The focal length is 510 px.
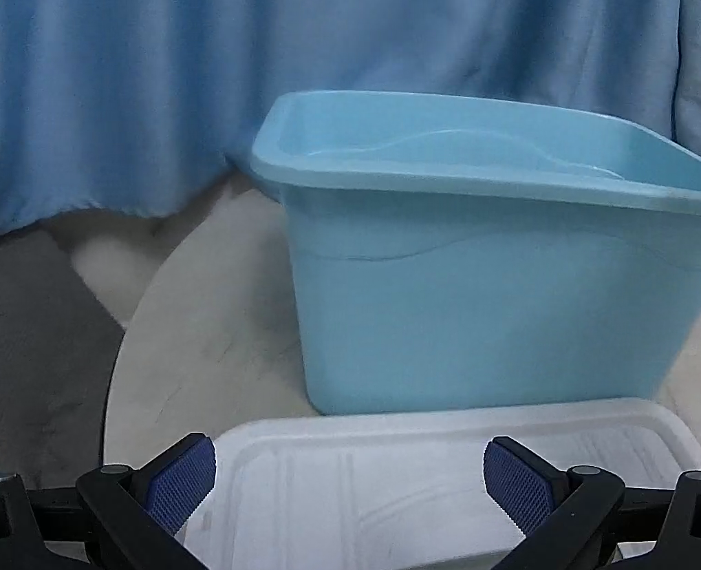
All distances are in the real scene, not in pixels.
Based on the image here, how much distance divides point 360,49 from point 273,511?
0.573 metres

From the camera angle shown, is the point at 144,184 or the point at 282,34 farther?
the point at 144,184

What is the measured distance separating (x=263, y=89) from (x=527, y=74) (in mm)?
374

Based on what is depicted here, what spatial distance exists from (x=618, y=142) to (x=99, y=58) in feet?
2.141

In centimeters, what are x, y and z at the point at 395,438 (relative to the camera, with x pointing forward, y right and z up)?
(30.9, 2.8, -9.4)

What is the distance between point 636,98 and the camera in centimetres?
69.1

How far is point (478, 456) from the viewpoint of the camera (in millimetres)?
298

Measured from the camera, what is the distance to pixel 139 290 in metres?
1.004

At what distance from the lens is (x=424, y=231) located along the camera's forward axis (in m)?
0.248

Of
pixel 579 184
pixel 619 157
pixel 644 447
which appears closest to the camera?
pixel 579 184

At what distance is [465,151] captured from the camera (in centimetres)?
41.5

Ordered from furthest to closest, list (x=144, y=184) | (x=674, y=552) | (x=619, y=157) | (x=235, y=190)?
(x=235, y=190) → (x=144, y=184) → (x=619, y=157) → (x=674, y=552)

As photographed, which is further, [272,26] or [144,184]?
[144,184]

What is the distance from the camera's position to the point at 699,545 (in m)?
0.059

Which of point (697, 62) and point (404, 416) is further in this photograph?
point (697, 62)

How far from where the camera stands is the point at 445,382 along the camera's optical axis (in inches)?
12.19

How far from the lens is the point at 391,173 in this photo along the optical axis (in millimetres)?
227

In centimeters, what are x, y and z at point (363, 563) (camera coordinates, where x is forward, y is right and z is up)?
(24.2, 0.7, -14.4)

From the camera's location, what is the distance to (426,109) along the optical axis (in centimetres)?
40.2

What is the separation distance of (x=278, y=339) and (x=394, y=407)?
5.31 inches

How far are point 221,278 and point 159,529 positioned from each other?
17.67 inches

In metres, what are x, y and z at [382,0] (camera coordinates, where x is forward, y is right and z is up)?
(0.600, 0.041, 0.370)

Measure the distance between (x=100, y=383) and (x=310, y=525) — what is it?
70.4 centimetres
